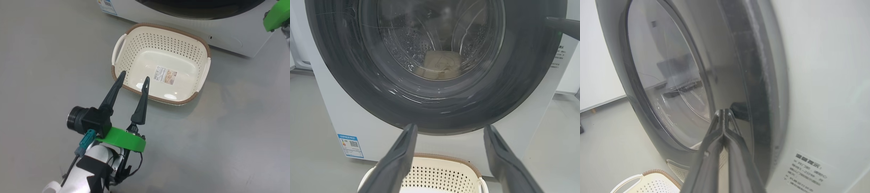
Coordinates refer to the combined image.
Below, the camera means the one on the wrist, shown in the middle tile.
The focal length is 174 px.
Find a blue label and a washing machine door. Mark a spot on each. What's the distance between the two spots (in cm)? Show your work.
Blue label: at (350, 145), depth ≈ 56.9 cm
Washing machine door: at (524, 69), depth ≈ 33.5 cm
Difference across the image ≈ 51.5 cm
Depth difference = 56.9 − 33.5 = 23.4 cm
Total distance = √(difference across the image² + depth difference²) = √(51.5² + 23.4²) = 56.6 cm
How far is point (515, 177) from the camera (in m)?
0.067
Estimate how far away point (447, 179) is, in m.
0.528
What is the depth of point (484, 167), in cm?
56.0
